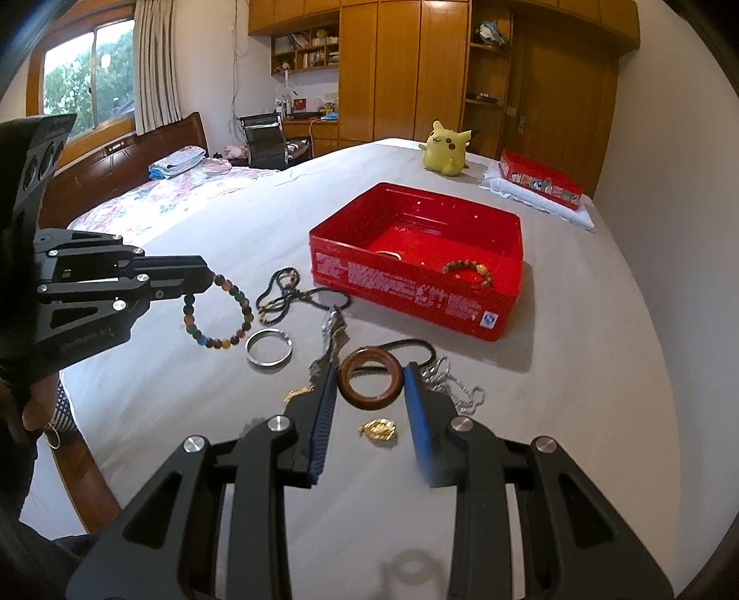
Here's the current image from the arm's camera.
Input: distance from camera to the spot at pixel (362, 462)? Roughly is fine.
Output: approximately 0.20 metres
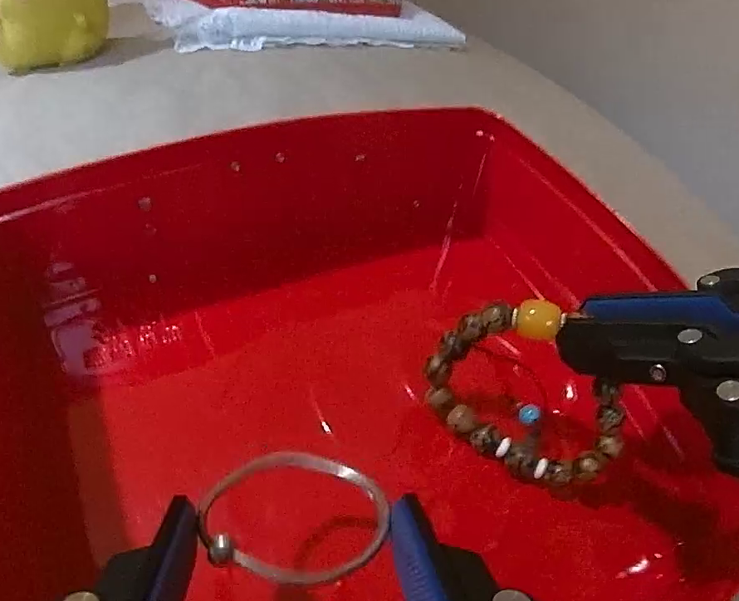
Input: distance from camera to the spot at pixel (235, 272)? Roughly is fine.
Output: approximately 0.23 metres
